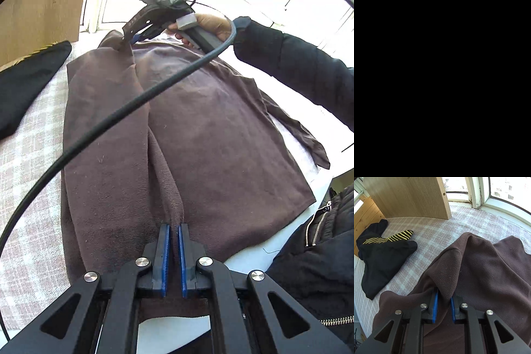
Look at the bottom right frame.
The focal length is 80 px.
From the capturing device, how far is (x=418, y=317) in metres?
0.059

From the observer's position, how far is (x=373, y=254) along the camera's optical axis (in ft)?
0.778

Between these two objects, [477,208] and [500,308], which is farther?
[477,208]

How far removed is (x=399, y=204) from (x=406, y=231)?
0.548 ft

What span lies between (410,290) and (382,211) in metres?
0.580

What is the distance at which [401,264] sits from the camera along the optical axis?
0.602ft

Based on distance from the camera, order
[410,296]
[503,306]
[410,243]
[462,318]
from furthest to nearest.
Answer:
[410,243], [410,296], [503,306], [462,318]

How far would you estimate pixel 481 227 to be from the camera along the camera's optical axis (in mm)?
161

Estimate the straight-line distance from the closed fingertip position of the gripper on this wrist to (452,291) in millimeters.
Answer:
35

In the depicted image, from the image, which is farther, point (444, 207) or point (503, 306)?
point (444, 207)

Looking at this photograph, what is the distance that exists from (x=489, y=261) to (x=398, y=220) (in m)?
0.395

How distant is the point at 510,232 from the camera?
0.133 m

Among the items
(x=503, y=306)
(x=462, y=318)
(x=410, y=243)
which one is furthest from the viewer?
(x=410, y=243)

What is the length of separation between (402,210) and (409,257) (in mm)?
241

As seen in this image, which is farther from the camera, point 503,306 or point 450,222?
point 450,222

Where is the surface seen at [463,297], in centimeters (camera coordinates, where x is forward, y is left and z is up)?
(11.7, -3.1, -4.8)

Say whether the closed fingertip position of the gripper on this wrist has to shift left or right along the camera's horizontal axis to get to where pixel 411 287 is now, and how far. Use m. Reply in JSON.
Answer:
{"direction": "left", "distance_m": 0.069}

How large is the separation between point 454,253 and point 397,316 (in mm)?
100

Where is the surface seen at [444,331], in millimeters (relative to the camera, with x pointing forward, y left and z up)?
(106, -3, -106)

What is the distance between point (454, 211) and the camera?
205 mm

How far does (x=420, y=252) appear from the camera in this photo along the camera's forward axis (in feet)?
0.619

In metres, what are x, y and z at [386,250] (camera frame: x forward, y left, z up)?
(0.202, 0.164, 0.043)

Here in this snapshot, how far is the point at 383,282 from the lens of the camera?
0.192m

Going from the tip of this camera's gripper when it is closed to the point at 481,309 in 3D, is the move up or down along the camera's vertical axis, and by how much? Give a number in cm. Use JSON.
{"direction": "down", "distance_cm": 2.4}

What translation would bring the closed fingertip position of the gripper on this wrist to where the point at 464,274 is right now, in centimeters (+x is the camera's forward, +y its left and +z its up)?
(0.2, -3.2, 2.6)

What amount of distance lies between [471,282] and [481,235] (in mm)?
101

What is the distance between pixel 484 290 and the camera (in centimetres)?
10.8
